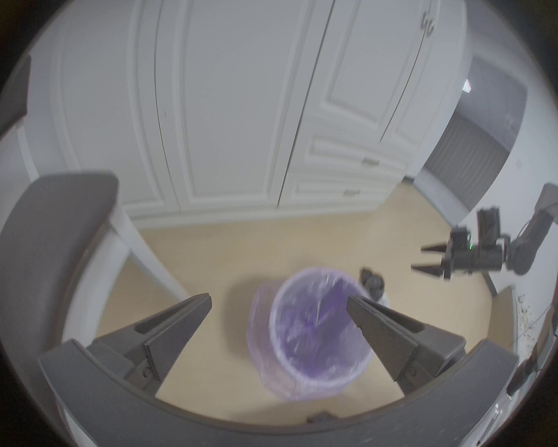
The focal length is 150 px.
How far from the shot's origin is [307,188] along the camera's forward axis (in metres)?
0.63

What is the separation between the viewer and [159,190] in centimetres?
42.4

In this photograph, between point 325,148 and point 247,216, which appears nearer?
point 325,148

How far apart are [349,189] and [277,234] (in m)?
0.43

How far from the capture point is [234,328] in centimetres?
38.6

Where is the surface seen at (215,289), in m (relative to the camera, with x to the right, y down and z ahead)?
(-0.209, 0.219, 0.456)

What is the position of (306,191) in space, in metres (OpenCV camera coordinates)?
(0.124, -0.141, 0.644)

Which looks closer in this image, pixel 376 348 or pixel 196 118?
pixel 376 348

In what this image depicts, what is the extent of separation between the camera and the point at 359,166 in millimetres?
607

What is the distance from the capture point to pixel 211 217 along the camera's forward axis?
0.60m

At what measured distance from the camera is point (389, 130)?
1.624ft

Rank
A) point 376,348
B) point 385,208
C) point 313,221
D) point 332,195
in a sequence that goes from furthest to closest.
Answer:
point 385,208 > point 313,221 > point 332,195 > point 376,348

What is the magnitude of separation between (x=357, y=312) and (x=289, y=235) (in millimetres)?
609

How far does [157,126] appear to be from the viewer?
28.8 cm

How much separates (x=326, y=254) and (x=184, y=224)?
0.64 metres

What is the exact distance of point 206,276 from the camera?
0.48 m

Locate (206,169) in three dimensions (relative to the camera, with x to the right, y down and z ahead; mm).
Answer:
(-229, -172, 437)

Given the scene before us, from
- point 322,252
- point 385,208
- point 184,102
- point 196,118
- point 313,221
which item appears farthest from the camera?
point 385,208

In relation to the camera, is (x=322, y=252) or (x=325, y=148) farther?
(x=322, y=252)

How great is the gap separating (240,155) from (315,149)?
0.857ft

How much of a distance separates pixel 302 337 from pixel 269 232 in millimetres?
442

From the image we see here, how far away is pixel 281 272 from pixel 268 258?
73mm

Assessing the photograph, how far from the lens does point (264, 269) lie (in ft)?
1.79
